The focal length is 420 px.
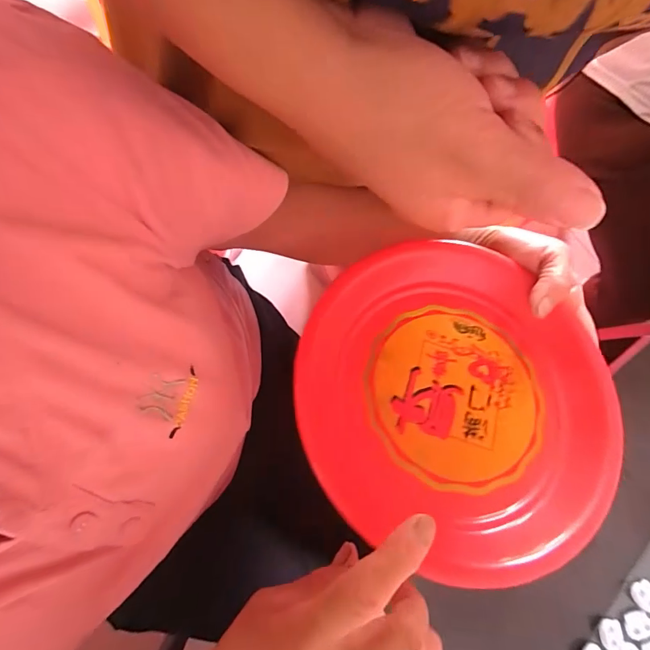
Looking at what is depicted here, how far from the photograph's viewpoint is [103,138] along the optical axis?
180 mm

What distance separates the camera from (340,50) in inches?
5.28

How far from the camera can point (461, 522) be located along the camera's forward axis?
27.0 centimetres

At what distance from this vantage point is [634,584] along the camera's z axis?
0.344 m

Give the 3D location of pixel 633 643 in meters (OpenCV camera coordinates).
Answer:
(0.250, 0.258, 0.337)

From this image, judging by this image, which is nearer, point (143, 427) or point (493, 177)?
point (493, 177)

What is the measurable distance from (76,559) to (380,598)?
0.594 feet

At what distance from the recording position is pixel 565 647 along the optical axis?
0.341 metres

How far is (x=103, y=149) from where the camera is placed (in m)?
0.181

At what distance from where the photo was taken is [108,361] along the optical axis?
209mm

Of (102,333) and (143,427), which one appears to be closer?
(102,333)

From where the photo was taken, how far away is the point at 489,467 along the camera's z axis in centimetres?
29.0

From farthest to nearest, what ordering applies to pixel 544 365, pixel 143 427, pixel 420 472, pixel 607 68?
pixel 607 68 → pixel 544 365 → pixel 420 472 → pixel 143 427

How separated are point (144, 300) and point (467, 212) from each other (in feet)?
0.544

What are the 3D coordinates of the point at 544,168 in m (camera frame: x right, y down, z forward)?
(0.079, -0.056, 0.149)

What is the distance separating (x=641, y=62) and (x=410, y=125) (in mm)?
677

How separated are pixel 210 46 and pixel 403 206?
89 millimetres

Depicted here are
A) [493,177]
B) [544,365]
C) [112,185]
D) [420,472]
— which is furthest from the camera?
[544,365]

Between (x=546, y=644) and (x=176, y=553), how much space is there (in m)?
0.365

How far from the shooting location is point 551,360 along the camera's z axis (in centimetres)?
32.3

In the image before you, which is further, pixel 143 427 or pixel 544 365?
pixel 544 365

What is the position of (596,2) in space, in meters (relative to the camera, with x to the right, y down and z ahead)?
(0.089, -0.106, 0.137)

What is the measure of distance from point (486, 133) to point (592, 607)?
1.301 ft
